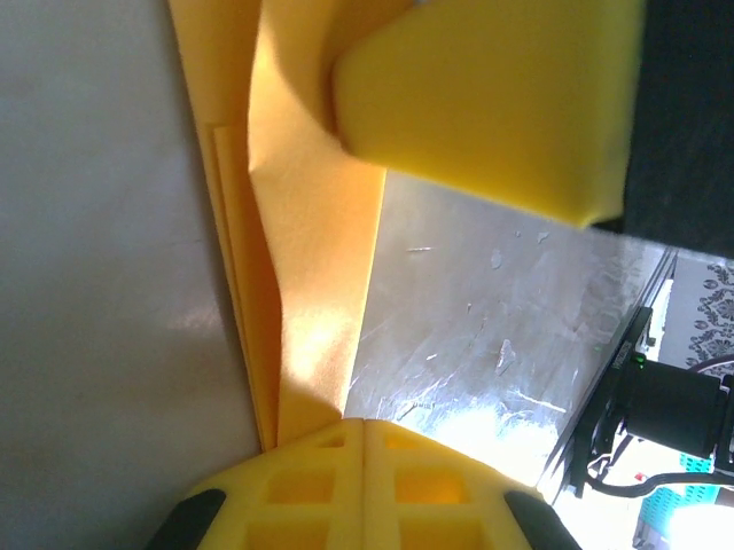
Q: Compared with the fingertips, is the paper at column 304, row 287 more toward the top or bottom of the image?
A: Top.
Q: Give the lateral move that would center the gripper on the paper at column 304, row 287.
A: 0.4 inches left.
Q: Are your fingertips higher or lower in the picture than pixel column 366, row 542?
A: Higher.
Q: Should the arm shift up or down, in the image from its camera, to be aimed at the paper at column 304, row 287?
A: Up.
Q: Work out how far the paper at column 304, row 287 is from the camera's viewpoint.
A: Roughly 2.9 inches.
